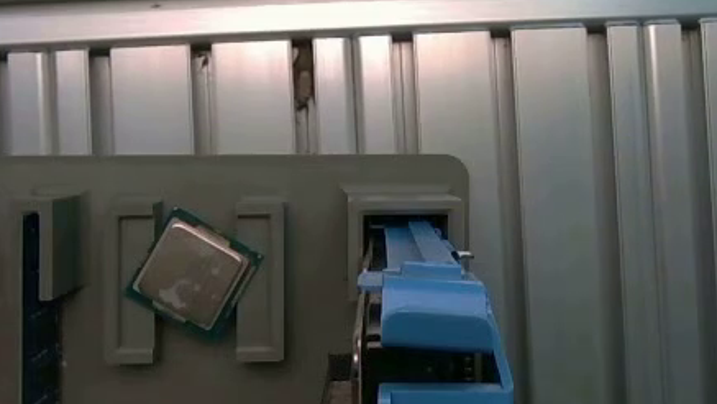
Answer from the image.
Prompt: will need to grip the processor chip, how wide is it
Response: That'd be about 1.4 inches.

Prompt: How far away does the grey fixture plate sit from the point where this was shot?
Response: Looks like 9.5 inches.

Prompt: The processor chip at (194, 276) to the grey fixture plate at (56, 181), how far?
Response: I'd say 2.5 inches.

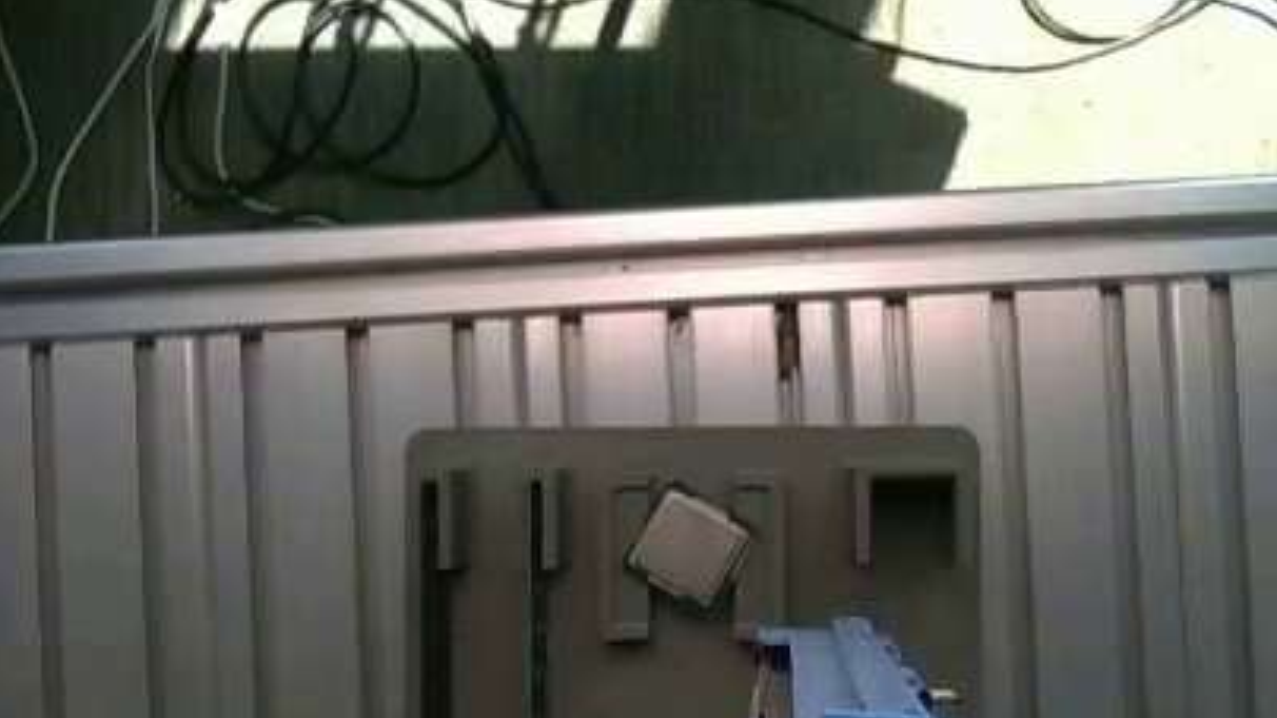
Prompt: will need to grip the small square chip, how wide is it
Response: That'd be about 1.5 inches.

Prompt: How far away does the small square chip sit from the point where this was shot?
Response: Looks like 17.3 inches.

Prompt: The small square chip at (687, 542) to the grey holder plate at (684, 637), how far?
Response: I'd say 1.4 inches.

